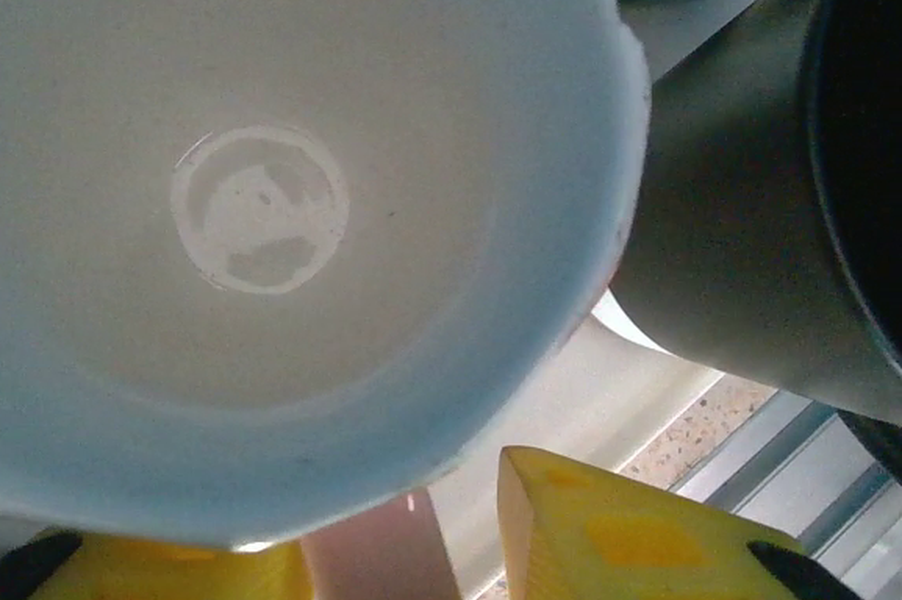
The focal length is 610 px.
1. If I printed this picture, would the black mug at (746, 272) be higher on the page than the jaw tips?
Yes.
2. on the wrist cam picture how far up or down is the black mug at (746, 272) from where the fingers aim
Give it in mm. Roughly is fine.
Up 28 millimeters.
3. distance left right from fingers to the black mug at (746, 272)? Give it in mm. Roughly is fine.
Right 52 millimeters.
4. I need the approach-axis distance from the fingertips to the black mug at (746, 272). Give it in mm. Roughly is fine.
Around 15 millimeters.
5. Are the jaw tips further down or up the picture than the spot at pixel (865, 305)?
Down.
